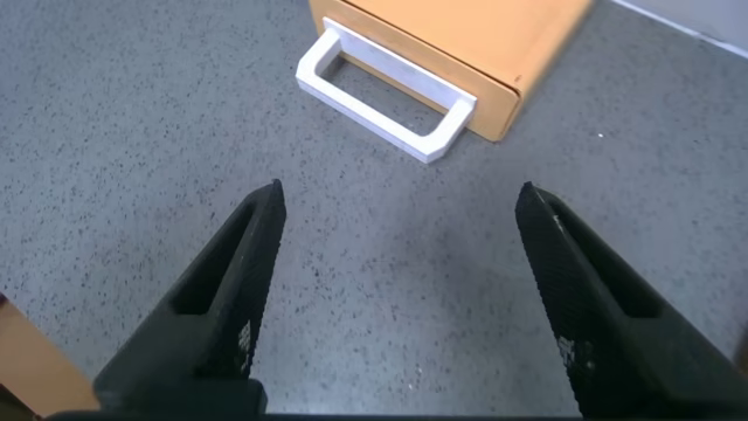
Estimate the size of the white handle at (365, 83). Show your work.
True size ~ 14.7 cm
Edges: (307, 51), (457, 134)
Apparent size = sqrt((457 - 307)**2 + (134 - 51)**2) = 171 px
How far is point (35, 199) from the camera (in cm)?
34.6
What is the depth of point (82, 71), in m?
0.39
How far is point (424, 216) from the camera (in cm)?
31.8
